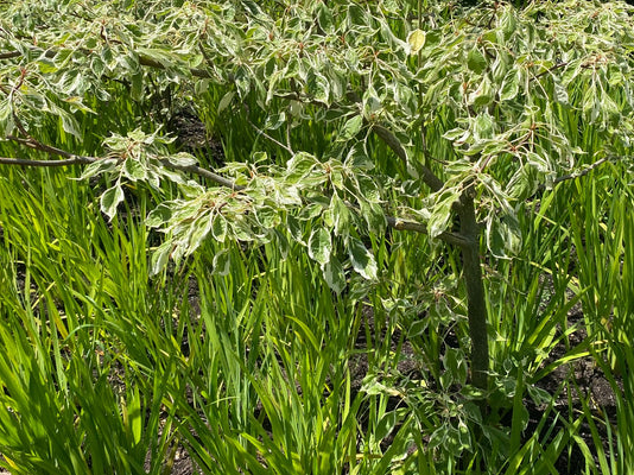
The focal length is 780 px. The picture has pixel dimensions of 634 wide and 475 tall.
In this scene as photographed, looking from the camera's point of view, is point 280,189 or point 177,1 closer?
point 280,189

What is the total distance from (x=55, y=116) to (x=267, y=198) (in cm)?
198

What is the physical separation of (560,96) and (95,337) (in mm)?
1281

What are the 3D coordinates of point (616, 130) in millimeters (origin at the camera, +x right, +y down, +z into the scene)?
(662, -238, 1726)

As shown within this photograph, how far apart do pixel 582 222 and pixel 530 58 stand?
112 cm

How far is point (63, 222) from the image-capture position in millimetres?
2525

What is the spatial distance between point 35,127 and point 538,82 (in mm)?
1934

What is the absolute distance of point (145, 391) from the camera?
1.92 meters

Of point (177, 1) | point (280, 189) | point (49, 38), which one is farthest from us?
point (177, 1)

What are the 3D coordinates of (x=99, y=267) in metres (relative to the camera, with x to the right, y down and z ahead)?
(-0.62, 0.09, 2.23)

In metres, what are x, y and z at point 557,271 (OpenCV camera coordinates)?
(0.70, 0.10, 2.29)

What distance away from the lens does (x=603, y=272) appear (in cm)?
223

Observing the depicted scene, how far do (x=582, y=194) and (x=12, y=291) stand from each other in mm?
1784

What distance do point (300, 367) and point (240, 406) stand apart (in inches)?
6.8

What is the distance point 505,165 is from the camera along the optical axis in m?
2.63

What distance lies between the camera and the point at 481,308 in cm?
195

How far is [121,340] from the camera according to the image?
2.05 metres

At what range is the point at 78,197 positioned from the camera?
2.70 meters

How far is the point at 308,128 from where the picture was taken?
2.98 meters

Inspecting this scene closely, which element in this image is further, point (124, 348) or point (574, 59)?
point (124, 348)

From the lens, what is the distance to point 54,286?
2590 millimetres

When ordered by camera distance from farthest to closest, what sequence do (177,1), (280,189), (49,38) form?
(177,1) → (49,38) → (280,189)

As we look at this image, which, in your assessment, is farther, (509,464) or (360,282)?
(360,282)
